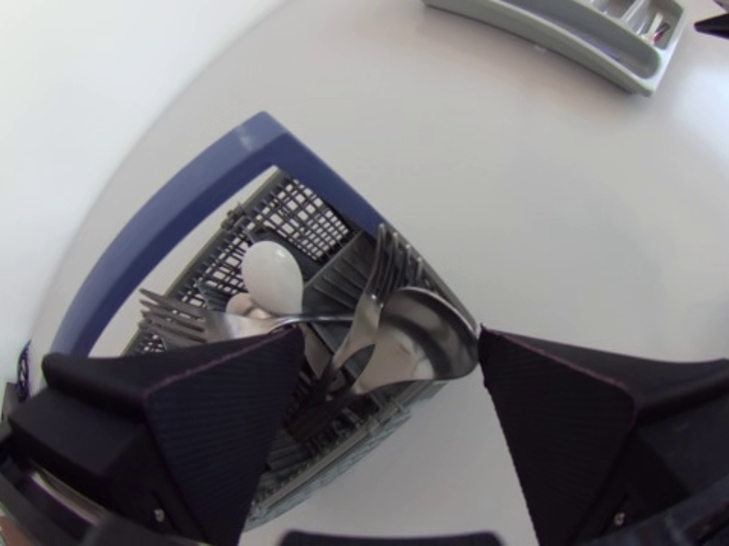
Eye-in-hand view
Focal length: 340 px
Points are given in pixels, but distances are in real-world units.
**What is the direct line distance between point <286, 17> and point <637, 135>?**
58.1 cm.

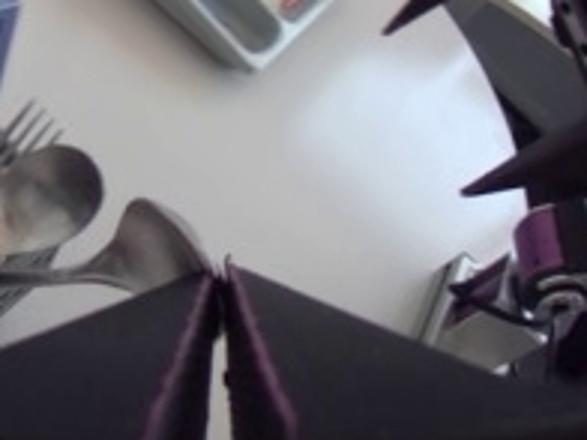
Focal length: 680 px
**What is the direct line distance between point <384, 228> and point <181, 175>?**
20.4 cm.

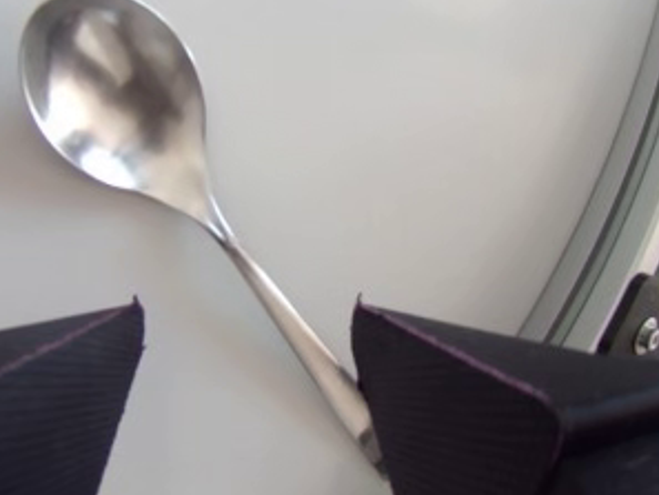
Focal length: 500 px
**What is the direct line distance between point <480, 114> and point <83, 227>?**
13.6 cm.

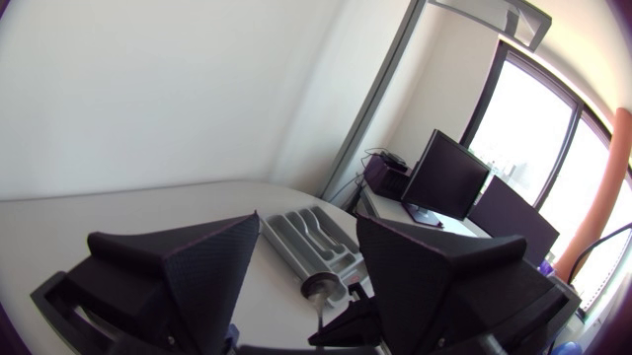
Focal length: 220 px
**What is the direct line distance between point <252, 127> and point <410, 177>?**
88.5 cm.

